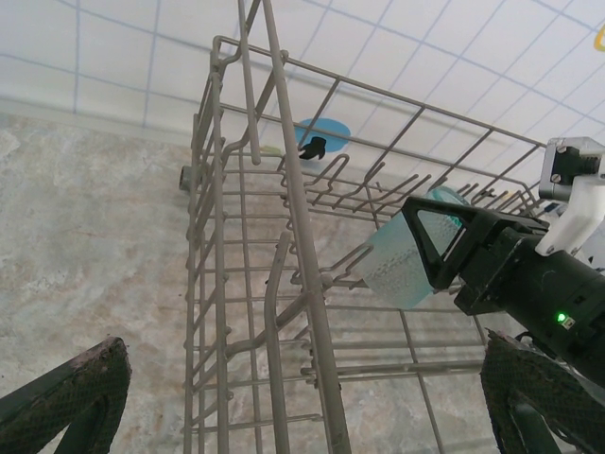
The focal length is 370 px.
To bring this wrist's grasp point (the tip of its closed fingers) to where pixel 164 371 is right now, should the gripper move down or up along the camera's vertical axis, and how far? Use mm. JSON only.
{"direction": "down", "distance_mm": 84}

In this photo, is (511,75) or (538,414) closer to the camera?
(538,414)

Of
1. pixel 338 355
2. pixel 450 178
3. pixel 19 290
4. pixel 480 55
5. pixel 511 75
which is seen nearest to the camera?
pixel 19 290

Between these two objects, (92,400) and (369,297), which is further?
(369,297)

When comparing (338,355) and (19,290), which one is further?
(338,355)

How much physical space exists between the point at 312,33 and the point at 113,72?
0.727 ft

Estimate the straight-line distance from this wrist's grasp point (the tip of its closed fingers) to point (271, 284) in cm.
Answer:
5.7

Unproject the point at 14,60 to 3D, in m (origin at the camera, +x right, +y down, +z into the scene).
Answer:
(-0.291, -0.171, 0.372)

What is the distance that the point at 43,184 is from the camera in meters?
0.348

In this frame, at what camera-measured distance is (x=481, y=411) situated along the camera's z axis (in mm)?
408

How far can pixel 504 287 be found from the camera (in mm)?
247

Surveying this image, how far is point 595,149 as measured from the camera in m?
0.217

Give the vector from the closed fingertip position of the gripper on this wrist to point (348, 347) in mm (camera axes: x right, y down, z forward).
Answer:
(47, 90, 286)

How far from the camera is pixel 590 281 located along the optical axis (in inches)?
8.60

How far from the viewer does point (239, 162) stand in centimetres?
44.2

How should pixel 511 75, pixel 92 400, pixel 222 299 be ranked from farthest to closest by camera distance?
pixel 511 75
pixel 222 299
pixel 92 400

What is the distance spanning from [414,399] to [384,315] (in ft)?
0.303

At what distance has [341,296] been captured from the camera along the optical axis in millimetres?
418

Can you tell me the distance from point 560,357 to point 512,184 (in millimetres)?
569

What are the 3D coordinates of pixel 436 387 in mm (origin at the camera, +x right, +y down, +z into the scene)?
(147, 173, 401)

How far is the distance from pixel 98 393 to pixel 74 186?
0.339 meters

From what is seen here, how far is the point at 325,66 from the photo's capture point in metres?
0.440

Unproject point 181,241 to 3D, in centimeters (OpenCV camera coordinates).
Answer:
(-12.2, 1.3, 37.4)

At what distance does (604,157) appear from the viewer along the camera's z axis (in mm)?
213

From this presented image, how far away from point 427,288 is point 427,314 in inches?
6.22

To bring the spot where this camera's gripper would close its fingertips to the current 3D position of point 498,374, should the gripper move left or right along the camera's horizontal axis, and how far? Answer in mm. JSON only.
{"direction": "right", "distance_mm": 46}

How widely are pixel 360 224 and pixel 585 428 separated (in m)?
0.438
